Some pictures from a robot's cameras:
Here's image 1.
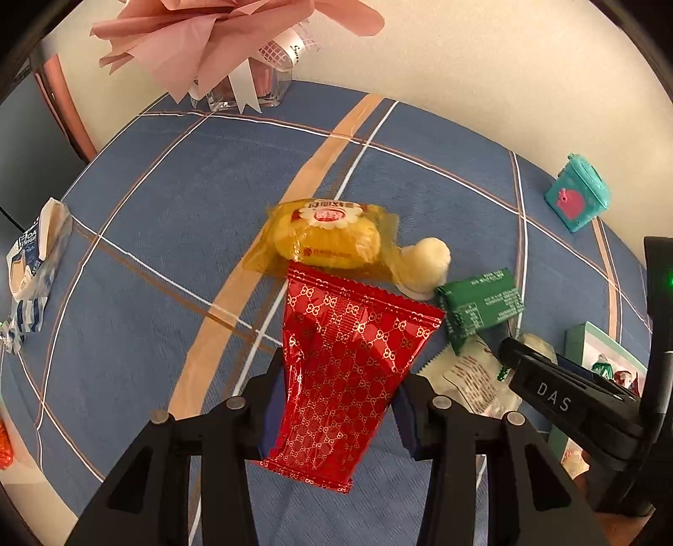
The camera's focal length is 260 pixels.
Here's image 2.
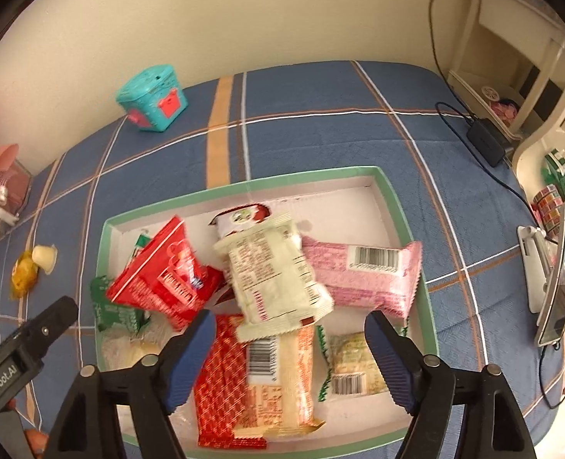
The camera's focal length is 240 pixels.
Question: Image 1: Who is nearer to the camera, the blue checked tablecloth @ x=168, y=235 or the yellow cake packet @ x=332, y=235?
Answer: yellow cake packet

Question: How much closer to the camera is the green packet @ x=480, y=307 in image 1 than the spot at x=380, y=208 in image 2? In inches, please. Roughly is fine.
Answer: 2

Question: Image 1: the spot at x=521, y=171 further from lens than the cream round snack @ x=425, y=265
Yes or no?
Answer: yes

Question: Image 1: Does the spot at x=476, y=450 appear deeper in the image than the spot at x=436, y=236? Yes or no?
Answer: no

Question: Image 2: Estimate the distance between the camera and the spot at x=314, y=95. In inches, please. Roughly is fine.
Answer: 12

